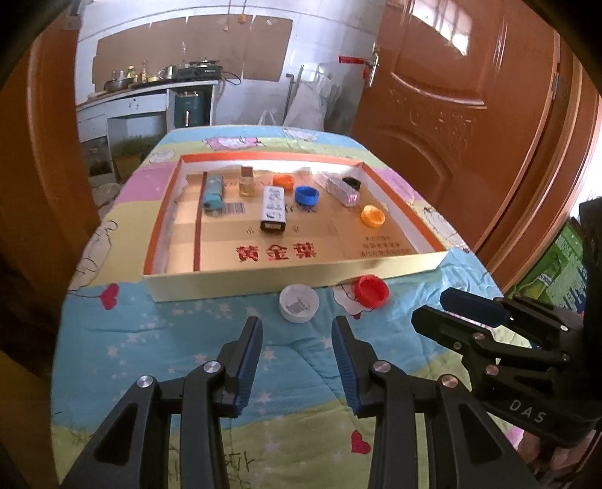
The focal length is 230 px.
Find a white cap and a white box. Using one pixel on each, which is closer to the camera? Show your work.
White cap: at (299, 302), depth ≈ 17.4 cm
White box: at (272, 209), depth ≈ 23.4 cm
Comparison: 17.4 < 23.4
Closer: white cap
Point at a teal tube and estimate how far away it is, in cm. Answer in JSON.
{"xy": [212, 192], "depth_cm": 24.1}
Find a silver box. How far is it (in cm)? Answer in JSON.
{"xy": [338, 188], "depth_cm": 29.5}
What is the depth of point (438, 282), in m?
0.225
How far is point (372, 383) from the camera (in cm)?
7.3
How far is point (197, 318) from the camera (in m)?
0.157
